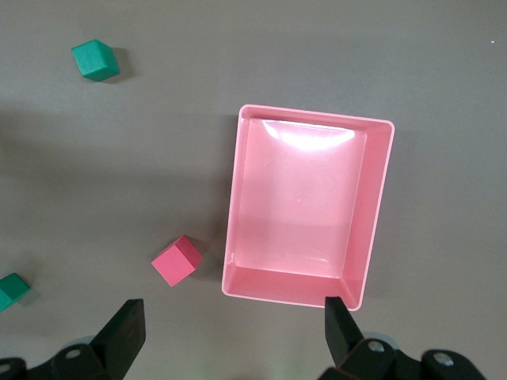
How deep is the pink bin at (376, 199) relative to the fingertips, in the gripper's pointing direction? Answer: Around 13.0 inches to go.
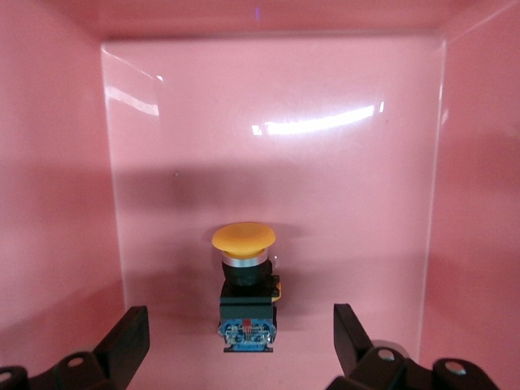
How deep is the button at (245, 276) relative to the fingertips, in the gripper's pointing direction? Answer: Around 1.1 inches to go.
